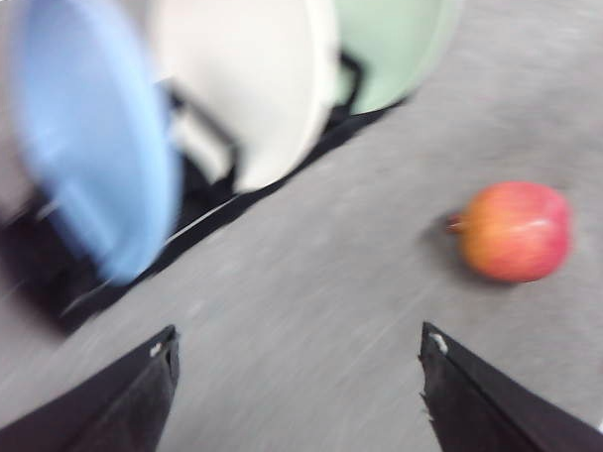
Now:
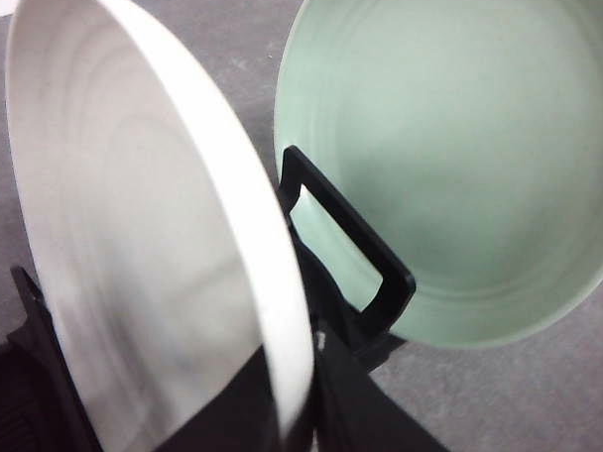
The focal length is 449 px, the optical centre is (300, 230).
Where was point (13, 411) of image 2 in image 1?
hidden
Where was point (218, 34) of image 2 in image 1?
out of view
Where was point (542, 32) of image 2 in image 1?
out of view
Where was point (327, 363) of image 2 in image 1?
on the gripper
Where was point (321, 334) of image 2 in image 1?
on the gripper
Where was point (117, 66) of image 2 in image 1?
out of view
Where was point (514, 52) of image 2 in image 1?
out of view
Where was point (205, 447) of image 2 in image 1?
on the gripper
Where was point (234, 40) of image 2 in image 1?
out of view
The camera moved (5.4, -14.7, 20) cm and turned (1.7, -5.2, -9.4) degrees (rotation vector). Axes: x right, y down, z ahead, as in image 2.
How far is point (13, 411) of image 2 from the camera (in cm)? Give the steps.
Same point in image 1: hidden, so can't triangulate
Depth ≈ 23.5 cm
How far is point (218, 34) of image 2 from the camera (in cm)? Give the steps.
Same point in image 1: out of view, so can't triangulate
Depth ≈ 46.0 cm
